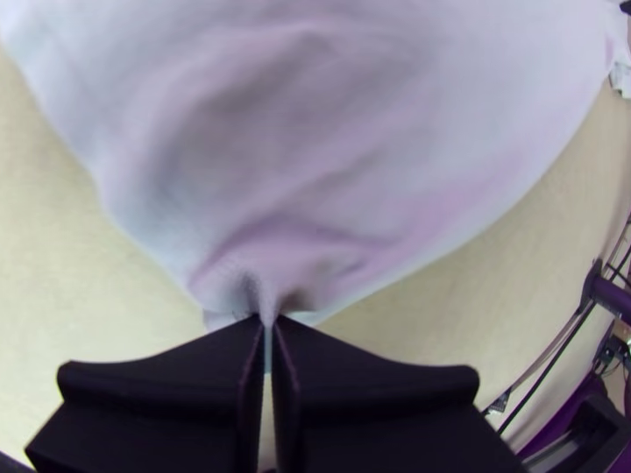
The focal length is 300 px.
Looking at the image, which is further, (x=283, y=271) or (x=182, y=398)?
(x=283, y=271)

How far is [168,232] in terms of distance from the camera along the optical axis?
0.317 feet

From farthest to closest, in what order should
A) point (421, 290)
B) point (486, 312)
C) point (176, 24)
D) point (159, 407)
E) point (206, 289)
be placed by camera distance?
point (486, 312), point (421, 290), point (206, 289), point (176, 24), point (159, 407)

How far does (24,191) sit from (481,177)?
19.6cm

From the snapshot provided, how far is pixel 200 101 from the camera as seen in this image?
85 mm

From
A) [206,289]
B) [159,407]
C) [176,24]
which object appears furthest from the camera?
[206,289]

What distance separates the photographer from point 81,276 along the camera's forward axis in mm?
91

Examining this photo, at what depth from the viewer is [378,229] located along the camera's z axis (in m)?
0.12

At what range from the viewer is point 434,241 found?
0.13 meters

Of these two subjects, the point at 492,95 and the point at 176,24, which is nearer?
the point at 176,24

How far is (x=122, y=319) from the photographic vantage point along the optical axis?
0.10 metres

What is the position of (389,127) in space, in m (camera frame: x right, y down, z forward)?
(0.029, -0.041, 0.108)

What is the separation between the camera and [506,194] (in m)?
0.14

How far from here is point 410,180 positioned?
11.7 cm

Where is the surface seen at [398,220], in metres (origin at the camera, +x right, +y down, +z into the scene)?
(0.034, -0.007, 0.120)

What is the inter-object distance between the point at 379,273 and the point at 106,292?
0.11m

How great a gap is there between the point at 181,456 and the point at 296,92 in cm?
10.2

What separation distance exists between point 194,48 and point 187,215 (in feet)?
0.19

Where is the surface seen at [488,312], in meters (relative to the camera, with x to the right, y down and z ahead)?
(0.111, 0.046, 0.164)

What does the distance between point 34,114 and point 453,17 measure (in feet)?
0.59

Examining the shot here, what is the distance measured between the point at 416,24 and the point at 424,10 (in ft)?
0.04

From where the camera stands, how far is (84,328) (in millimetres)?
97

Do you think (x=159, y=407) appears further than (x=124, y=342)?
No
